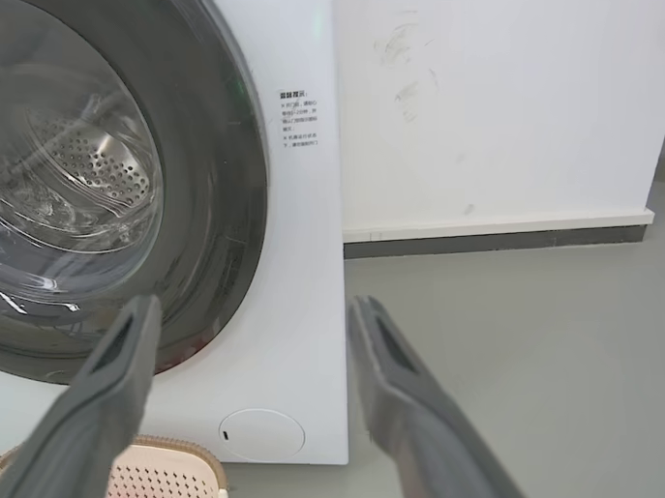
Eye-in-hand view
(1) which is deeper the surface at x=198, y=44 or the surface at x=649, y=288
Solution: surface at x=649, y=288
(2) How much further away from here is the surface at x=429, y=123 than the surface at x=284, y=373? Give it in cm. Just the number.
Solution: 46.9
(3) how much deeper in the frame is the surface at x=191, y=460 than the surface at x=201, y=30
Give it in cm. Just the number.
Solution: 21.1
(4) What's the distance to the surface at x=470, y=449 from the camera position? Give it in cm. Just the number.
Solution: 7.5
